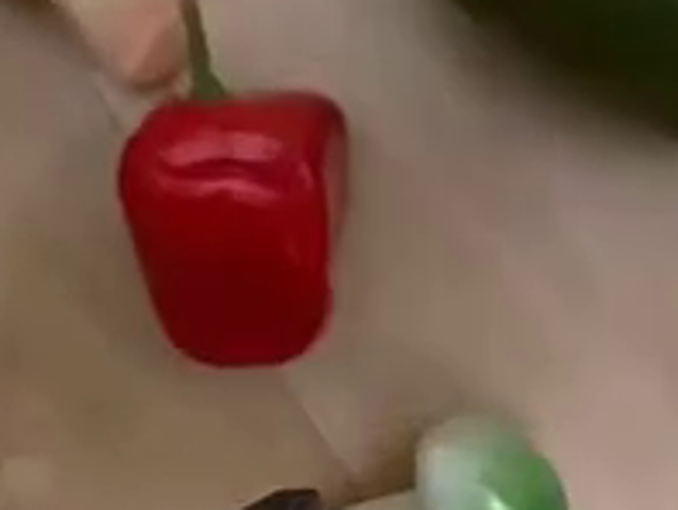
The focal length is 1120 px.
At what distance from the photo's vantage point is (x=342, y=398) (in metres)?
0.170

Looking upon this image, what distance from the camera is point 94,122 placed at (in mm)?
170

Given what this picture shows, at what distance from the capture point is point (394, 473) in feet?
0.557

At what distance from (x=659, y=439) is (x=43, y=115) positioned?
0.102 m

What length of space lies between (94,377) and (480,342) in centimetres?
5.7

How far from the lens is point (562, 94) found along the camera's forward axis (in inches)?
6.49

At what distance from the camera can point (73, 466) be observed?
173 millimetres

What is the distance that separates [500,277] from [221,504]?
54 mm

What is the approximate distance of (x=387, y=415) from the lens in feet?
0.556

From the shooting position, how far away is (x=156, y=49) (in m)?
0.163

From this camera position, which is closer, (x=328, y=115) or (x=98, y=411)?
(x=328, y=115)

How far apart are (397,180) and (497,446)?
4.2 cm

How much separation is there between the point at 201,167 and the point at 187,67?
2.8 centimetres

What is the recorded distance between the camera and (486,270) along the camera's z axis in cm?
16.7

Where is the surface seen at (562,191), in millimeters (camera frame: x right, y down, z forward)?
(34, -10, 166)

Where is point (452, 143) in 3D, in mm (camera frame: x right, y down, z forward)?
(17, -16, 166)

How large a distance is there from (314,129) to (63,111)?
4.3 cm

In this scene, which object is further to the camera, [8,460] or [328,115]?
[8,460]

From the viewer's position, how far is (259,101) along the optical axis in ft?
0.493

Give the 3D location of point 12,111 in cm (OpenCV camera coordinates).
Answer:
(-4.5, -2.0, 17.1)
